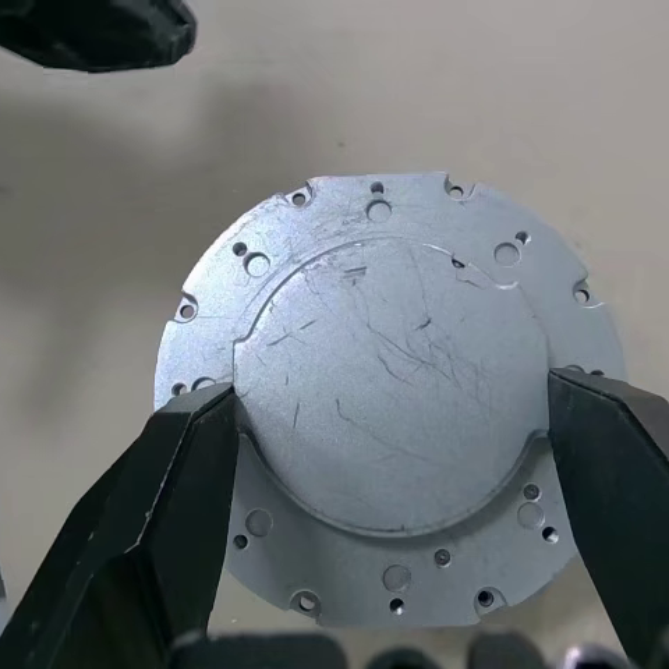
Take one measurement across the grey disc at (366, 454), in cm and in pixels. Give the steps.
Actual size ≈ 8.3 cm
Edge pixels: (320, 621), (443, 175)
Apparent size = √((443 - 320)² + (621 - 175)²) = 463 px
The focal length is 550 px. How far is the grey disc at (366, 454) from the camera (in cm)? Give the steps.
Depth = focal length · actual size / apparent size = 550 · 8.3 / 463 = 9.9 cm
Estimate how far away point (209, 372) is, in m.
0.102
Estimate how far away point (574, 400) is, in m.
0.085
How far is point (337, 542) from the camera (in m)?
0.095
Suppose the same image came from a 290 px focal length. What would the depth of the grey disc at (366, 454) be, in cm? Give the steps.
Depth = focal length · actual size / apparent size = 290 · 8.3 / 463 = 5.2 cm
